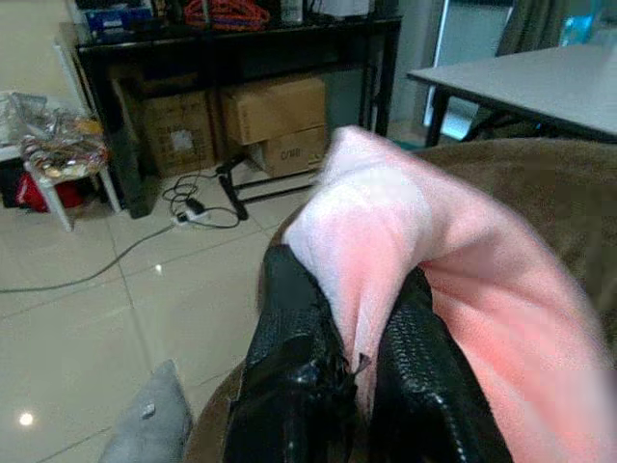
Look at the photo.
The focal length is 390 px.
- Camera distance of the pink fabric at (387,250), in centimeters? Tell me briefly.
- The z-distance from the camera to the pink fabric at (387,250) is 6.6 cm.
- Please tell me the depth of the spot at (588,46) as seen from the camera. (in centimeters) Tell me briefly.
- The spot at (588,46) appears at a camera distance of 105.2 cm.
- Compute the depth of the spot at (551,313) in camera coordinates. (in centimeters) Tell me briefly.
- From where the picture was taken, the spot at (551,313) is about 10.2 cm away.
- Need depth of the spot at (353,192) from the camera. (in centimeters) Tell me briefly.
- The z-distance from the camera to the spot at (353,192) is 7.1 cm.
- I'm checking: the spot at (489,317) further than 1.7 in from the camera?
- yep
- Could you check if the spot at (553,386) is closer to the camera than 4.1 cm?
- nope
